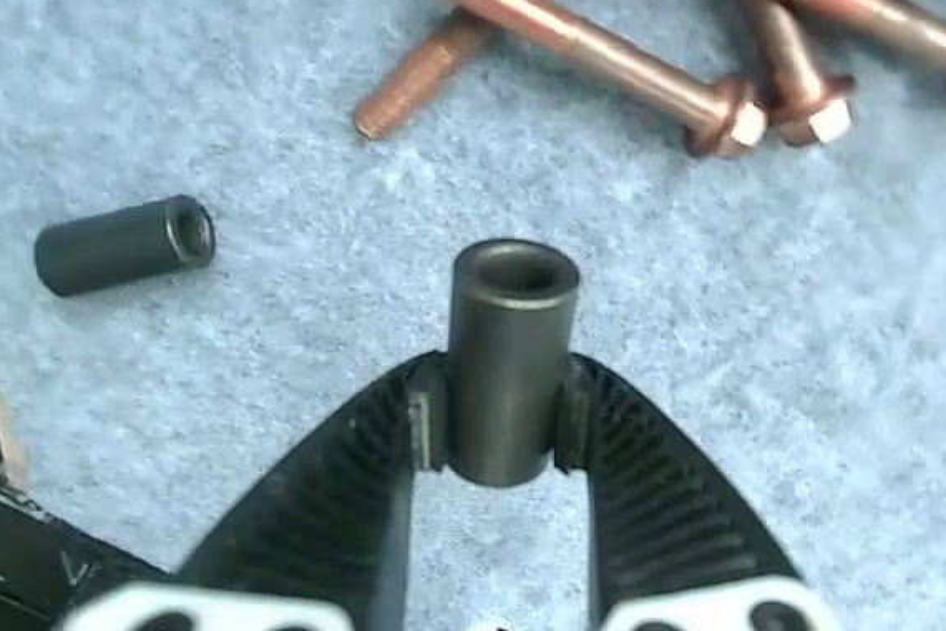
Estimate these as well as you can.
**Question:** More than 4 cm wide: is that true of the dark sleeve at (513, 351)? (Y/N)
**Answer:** N

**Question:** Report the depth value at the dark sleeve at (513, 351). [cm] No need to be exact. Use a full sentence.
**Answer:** From the viewpoint of this photo, the dark sleeve at (513, 351) is 11 cm away.

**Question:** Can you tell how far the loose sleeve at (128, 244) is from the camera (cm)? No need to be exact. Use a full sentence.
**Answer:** The loose sleeve at (128, 244) appears at a camera distance of 16 cm.

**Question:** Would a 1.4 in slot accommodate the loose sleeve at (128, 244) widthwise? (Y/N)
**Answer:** Y

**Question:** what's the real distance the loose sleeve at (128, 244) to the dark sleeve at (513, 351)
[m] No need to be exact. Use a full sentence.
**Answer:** The real-world distance between the loose sleeve at (128, 244) and the dark sleeve at (513, 351) is approximately 0.11 m.

